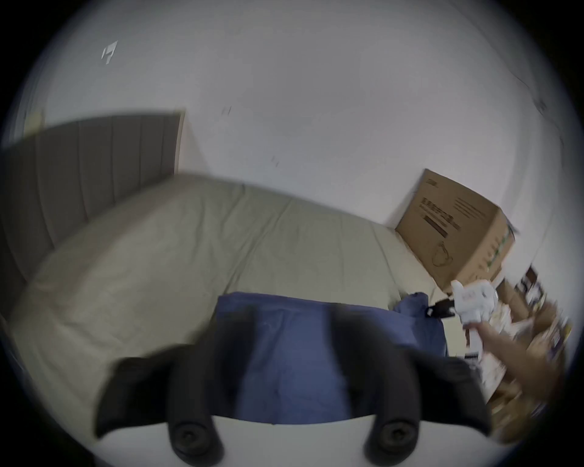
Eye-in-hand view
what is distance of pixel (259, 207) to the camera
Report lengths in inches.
28.2 in

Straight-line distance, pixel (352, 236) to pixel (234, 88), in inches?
38.5 in

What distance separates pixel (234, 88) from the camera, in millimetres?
662 mm

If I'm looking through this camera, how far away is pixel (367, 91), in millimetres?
671 mm

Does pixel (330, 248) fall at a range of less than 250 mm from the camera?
nope

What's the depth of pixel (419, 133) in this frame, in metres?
0.764 m

